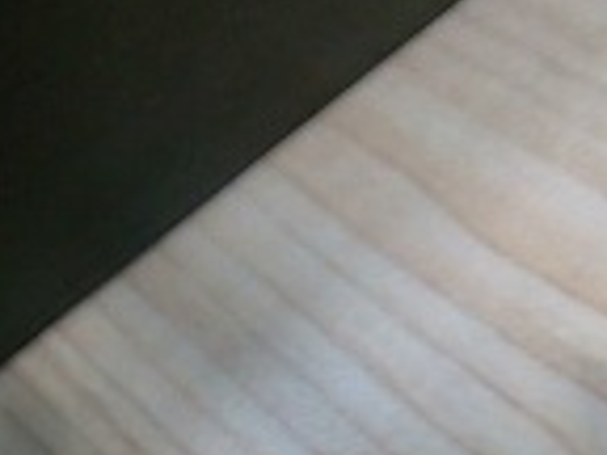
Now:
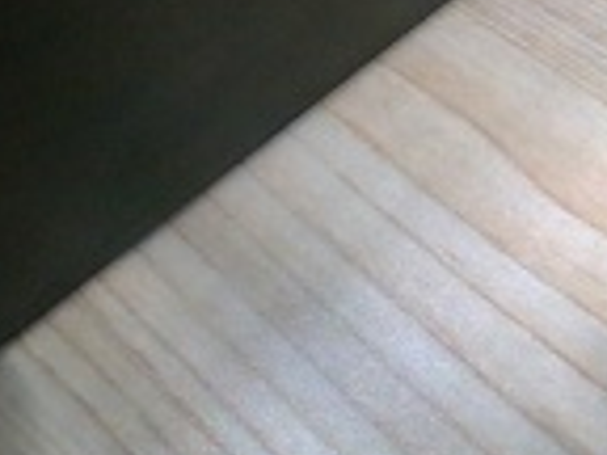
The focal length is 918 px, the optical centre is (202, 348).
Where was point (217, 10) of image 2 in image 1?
[151, 78]
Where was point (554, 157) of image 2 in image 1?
[482, 202]
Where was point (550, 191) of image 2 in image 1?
[478, 234]
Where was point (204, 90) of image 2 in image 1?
[145, 150]
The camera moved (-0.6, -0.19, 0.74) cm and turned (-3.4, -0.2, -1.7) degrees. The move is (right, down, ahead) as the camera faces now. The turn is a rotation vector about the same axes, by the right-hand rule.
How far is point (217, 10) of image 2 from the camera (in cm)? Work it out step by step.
Same point in image 1: (151, 78)
Lens distortion: small
With the camera's turn undone = (151, 78) rotated by (3.4, 0.2, 1.7) degrees = (162, 16)
Shift in x = 162 - 217 = -55 px
Pixels from centre = 162 - 202 = -40 px
Depth = (focal length * move right - pixels from centre * move ahead) / shift = (918 * (-0.6) - (-40) * 0.74) / (-55) = (-550.8 - (-29.6)) / (-55) = -521.2 / (-55) = 9.5 cm
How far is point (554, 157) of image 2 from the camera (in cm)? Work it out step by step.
Same point in image 1: (482, 202)
Lens distortion: small
With the camera's turn undone = (482, 202) rotated by (3.4, 0.2, 1.7) degrees = (494, 154)
Shift in x = 494 - 554 = -60 px
Pixels from centre = 494 - 202 = 292 px
Depth = (focal length * move right - pixels from centre * move ahead) / shift = (918 * (-0.6) - 292 * 0.74) / (-60) = (-550.8 - 216.08) / (-60) = -766.88 / (-60) = 12.8 cm
